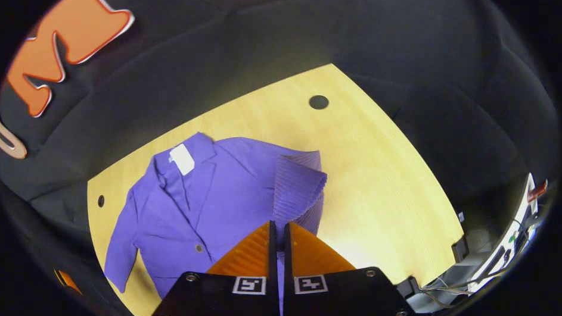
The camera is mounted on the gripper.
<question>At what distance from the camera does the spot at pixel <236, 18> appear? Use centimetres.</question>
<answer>The distance between the lens and the spot at pixel <236, 18> is 26.2cm.</answer>
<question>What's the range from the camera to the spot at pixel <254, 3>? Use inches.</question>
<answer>The distance from the camera to the spot at pixel <254, 3> is 9.4in.</answer>
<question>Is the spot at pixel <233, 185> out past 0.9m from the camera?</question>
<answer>No.</answer>
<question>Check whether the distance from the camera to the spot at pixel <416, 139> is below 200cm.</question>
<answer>Yes.</answer>
